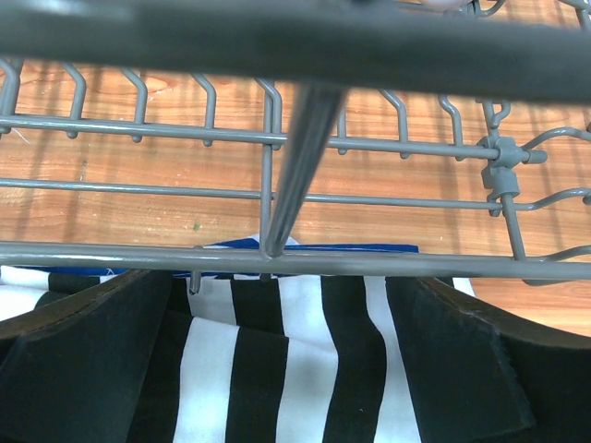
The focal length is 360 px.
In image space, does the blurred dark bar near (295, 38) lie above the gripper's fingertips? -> yes
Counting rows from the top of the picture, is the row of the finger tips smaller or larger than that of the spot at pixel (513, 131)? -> larger
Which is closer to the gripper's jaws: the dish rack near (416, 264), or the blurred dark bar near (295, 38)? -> the dish rack
